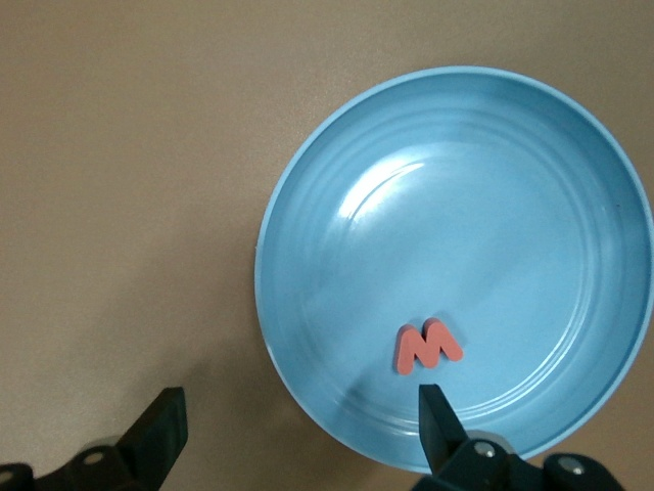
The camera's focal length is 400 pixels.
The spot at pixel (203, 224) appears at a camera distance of 20.4 centimeters.
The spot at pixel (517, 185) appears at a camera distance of 20.7 centimeters.
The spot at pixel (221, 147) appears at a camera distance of 20.2 centimeters.
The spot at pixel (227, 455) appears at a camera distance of 21.4 centimeters.
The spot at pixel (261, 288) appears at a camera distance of 18.4 centimeters.
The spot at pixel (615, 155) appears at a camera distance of 18.8 centimeters.
